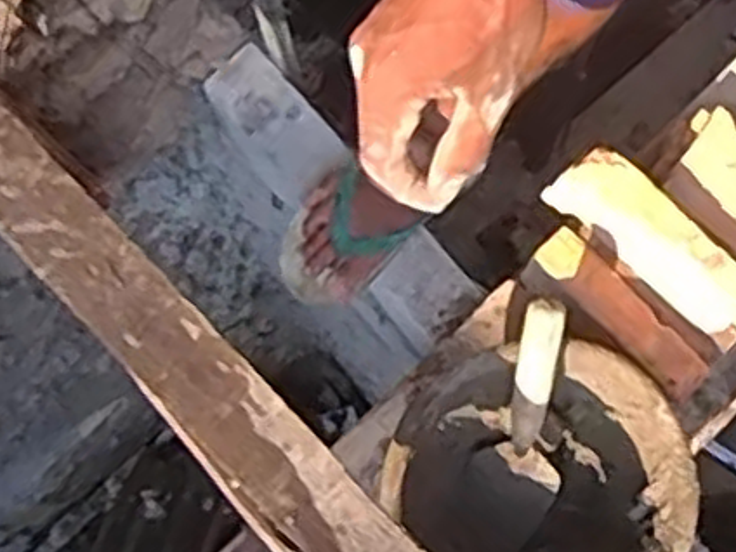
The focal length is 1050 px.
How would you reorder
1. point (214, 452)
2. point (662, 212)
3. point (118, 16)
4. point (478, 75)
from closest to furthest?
1. point (478, 75)
2. point (214, 452)
3. point (662, 212)
4. point (118, 16)

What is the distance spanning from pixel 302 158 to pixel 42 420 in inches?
32.80

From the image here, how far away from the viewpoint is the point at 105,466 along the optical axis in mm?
2313

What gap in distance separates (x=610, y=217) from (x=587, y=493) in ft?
0.812

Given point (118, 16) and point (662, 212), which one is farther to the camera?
point (118, 16)

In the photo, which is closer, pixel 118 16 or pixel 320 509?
pixel 320 509

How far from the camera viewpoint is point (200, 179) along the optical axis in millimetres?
1394

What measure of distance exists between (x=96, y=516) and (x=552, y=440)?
1.590 meters

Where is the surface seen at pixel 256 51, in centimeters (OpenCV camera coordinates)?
(-12.0, -24.2, 115.7)

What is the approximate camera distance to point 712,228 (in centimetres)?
91.2

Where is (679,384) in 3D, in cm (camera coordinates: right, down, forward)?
(27.3, 9.5, 90.5)

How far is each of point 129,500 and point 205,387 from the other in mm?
1682

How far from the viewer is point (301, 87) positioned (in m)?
1.139

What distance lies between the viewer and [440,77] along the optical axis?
0.469 metres

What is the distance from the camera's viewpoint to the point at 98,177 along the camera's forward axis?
1169mm

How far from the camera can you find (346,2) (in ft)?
3.733

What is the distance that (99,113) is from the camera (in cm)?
108.6

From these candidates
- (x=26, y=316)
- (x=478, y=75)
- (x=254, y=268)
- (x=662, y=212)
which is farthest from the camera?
(x=254, y=268)

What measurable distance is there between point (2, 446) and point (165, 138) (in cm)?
72.4

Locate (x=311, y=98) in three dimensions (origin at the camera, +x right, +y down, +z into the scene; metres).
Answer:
(-0.060, -0.191, 1.147)

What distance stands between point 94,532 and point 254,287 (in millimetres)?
711

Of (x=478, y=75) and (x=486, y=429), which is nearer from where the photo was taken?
(x=478, y=75)

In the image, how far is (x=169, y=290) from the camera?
69.8cm
